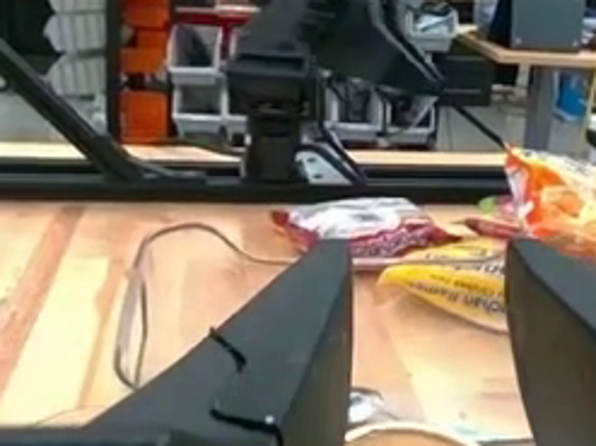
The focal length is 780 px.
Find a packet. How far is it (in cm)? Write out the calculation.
Pixel: (382, 225)
Opposite edges: (283, 230), (445, 230)
Span in pixels = 445 - 283 = 162 px
True span: about 13.3 cm
Distance = focal length * true span / span in pixels = 780 * 13.3 / 162 = 64.0 cm
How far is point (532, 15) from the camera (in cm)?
226.9
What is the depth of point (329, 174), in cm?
76.6
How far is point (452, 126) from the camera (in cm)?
380.7
